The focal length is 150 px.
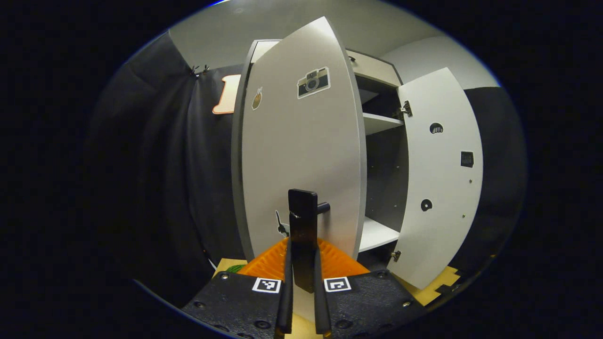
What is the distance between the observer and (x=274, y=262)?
3.40 inches

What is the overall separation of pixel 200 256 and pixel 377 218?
36.98 inches

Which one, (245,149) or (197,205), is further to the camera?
(197,205)

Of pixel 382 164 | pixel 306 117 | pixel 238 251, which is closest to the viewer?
pixel 306 117

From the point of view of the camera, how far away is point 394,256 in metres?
0.40

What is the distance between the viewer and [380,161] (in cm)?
54.3

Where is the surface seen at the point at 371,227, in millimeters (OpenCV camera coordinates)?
(285, 259, 526)

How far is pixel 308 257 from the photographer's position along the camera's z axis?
0.10m

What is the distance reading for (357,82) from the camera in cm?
37.8

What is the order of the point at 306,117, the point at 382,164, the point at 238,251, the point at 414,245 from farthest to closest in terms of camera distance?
1. the point at 238,251
2. the point at 382,164
3. the point at 414,245
4. the point at 306,117

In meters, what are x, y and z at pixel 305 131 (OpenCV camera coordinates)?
(0.004, -0.046, 0.148)

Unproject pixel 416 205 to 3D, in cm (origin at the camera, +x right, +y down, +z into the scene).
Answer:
(34.7, 11.5, 34.7)

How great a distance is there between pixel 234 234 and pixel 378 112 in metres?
0.94

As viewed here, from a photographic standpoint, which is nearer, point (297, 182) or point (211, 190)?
point (297, 182)

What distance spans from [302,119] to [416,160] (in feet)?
1.29

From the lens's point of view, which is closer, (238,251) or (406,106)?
(406,106)

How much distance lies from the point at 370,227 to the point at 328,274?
0.56 metres

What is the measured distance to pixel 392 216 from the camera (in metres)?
0.47

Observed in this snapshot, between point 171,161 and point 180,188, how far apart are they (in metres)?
0.15

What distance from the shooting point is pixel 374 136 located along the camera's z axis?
56.5cm

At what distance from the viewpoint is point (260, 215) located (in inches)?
9.24

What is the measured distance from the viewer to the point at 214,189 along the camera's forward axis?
64.0 cm

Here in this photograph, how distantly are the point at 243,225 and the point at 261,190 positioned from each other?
129 mm
